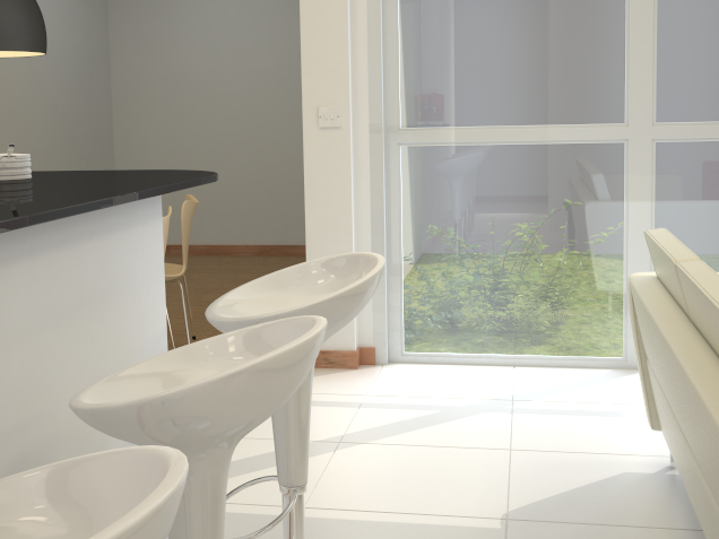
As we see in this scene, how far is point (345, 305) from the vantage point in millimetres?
2279

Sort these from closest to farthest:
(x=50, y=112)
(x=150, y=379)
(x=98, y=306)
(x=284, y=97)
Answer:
(x=150, y=379), (x=98, y=306), (x=50, y=112), (x=284, y=97)

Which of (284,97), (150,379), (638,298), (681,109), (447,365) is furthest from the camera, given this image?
(284,97)

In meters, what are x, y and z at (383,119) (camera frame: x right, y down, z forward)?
(0.13, -0.80, 5.28)

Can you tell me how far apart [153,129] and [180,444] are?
8.47m

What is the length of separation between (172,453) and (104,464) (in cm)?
14

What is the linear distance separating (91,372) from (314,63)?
3318mm

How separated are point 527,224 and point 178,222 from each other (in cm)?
529

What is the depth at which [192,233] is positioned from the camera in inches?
387

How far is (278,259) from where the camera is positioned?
9.47 meters

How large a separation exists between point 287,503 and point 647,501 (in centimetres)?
160

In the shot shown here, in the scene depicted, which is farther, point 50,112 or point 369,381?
point 50,112

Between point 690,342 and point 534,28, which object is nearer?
point 690,342

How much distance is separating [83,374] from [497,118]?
3.53 meters

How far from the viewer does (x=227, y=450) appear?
67.0 inches

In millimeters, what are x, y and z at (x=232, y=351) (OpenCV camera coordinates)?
(-243, 157, 1909)

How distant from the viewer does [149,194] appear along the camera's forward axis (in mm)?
2169

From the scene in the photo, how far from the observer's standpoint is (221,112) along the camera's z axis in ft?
31.5

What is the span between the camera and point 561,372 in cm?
526

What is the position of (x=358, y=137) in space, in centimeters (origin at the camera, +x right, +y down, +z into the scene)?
(0, -70, 529)

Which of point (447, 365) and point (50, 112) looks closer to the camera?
point (447, 365)

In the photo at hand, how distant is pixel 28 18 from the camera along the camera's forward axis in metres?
4.85

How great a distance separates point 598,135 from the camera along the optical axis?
5.14m
